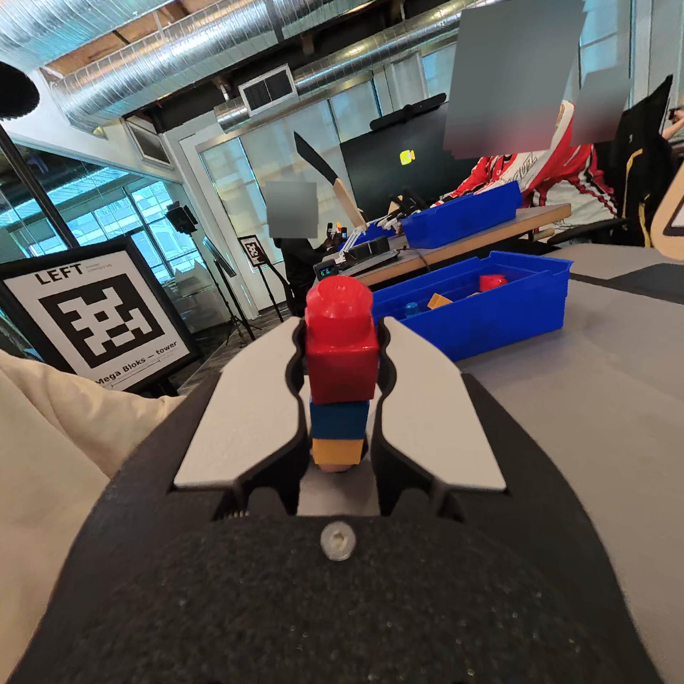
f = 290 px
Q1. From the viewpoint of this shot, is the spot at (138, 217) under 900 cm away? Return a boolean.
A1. true

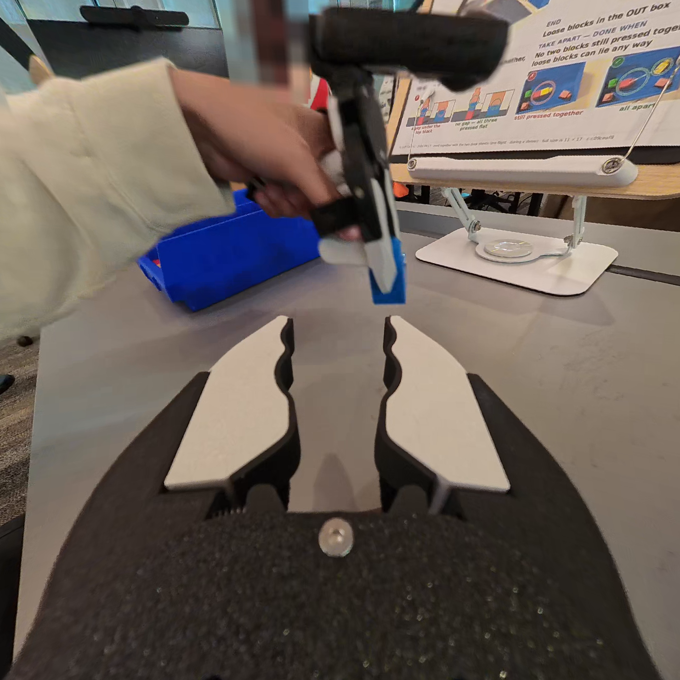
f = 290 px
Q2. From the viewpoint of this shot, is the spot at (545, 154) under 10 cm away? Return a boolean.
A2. false

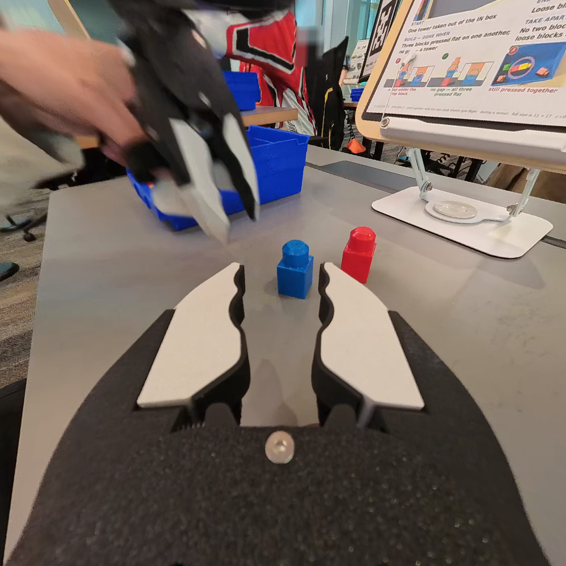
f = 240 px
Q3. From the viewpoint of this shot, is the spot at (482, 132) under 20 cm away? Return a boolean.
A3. false

